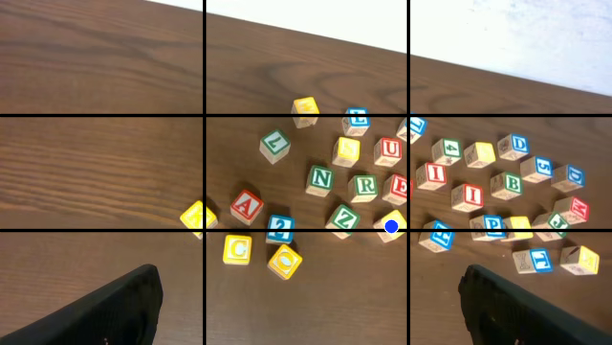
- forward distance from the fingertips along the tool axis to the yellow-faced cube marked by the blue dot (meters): 0.259
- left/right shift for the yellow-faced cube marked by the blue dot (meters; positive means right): +0.107
